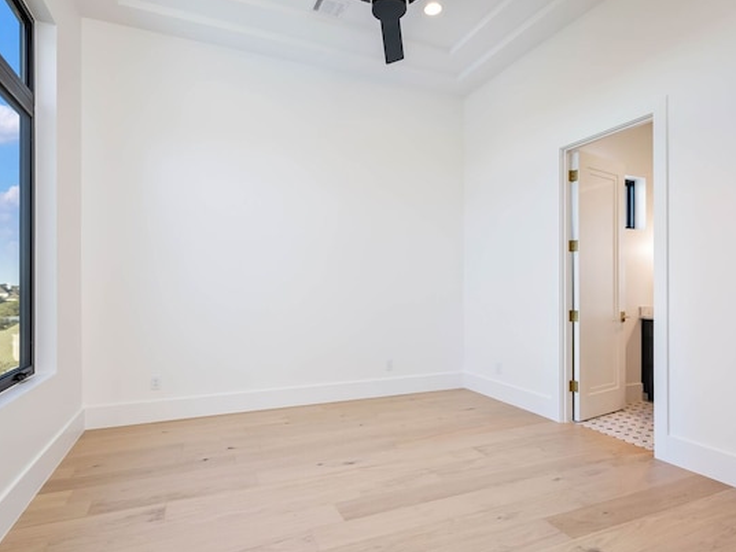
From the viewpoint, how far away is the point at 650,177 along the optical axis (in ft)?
14.2

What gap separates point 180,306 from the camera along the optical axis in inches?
142

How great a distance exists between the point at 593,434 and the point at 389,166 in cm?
307

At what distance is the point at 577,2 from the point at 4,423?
4437mm

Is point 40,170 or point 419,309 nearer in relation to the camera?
point 40,170

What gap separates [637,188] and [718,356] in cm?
247

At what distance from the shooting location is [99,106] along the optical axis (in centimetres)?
341

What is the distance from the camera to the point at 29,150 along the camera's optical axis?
2.59 metres

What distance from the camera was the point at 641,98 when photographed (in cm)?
289

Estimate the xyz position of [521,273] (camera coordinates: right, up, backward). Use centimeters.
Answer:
(145, 2, -395)

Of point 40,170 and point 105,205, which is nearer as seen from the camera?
point 40,170

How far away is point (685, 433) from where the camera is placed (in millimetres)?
2609

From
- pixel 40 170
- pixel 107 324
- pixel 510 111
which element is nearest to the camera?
pixel 40 170

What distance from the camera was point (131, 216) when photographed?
137 inches

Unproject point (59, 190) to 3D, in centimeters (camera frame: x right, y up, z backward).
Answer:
(-204, 57, -279)

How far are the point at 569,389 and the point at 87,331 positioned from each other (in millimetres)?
3987

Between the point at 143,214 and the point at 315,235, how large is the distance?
1477 millimetres

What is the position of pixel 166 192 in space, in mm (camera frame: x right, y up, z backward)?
(-1719, 708, -3597)

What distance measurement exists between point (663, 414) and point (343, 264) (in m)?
2.82

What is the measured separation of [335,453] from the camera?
2.85m

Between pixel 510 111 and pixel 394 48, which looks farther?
pixel 510 111

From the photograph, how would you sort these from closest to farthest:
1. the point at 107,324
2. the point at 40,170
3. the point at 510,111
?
the point at 40,170 < the point at 107,324 < the point at 510,111

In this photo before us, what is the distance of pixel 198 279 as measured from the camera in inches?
144
